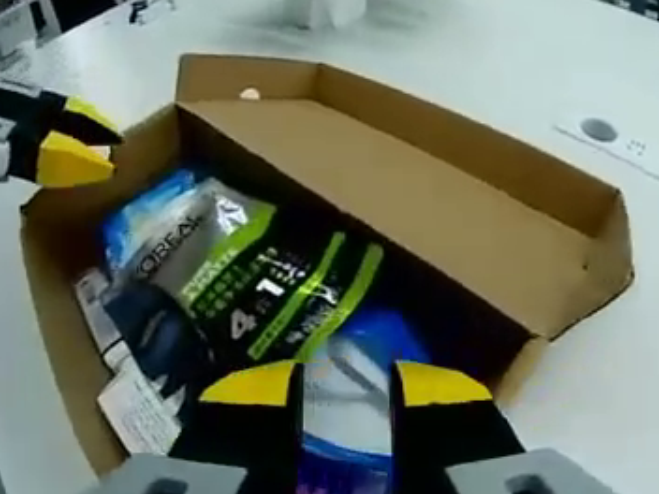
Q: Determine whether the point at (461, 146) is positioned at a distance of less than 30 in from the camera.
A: yes
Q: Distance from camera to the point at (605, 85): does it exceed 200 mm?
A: yes
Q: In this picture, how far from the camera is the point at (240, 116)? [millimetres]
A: Roughly 277 mm.
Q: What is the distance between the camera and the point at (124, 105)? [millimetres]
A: 502 mm from the camera.
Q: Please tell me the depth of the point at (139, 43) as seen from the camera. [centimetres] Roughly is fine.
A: Around 71 cm.
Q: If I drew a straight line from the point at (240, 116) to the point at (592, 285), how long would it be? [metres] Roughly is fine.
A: About 0.25 m.
